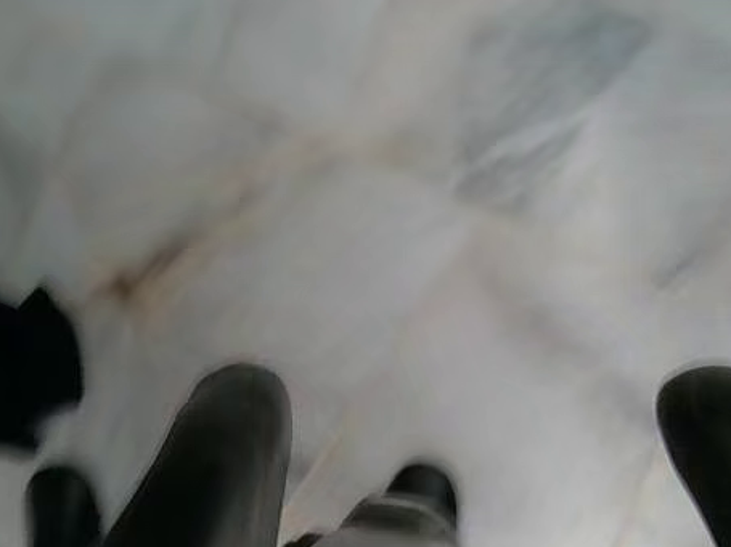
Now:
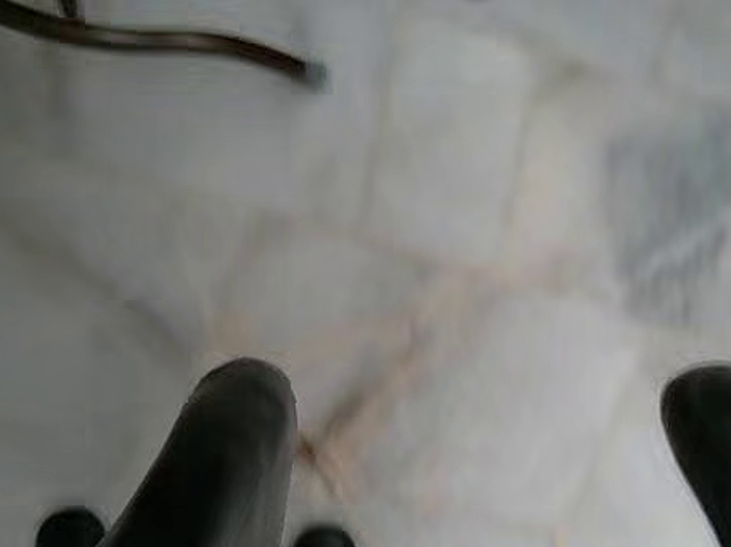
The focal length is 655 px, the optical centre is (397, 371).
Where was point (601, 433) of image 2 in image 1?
[412, 314]
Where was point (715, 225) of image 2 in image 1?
[568, 121]
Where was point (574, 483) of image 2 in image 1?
[375, 358]
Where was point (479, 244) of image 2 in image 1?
[324, 110]
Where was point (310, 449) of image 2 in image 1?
[126, 288]
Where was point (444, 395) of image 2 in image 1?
[263, 254]
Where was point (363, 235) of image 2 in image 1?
[212, 87]
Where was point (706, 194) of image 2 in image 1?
[564, 88]
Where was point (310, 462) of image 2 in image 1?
[123, 300]
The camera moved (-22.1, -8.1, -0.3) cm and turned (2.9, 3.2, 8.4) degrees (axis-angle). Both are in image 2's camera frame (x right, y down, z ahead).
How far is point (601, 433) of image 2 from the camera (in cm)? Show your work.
In image 1: (412, 314)
Lens distortion: small
Without the rotation = (412, 314) rotated by (-2.9, -3.2, -8.4) degrees = (369, 348)
Shift in x = 369 - 601 = -232 px
Pixels from centre = 369 - 397 = -28 px
Depth = (focal length * move right - pixels from centre * move ahead) / shift = (655 * (-22.1) - (-28) * (-0.3)) / (-232) = (-14475.5 - 8.4) / (-232) = -14483.9 / (-232) = 62.4 cm
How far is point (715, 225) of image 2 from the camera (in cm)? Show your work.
In image 1: (568, 121)
Lens distortion: small
Without the rotation = (568, 121) rotated by (-2.9, -3.2, -8.4) degrees = (492, 142)
Shift in x = 492 - 715 = -223 px
Pixels from centre = 492 - 397 = 95 px
Depth = (focal length * move right - pixels from centre * move ahead) / shift = (655 * (-22.1) - 95 * (-0.3)) / (-223) = (-14475.5 - (-28.5)) / (-223) = -14447 / (-223) = 64.8 cm
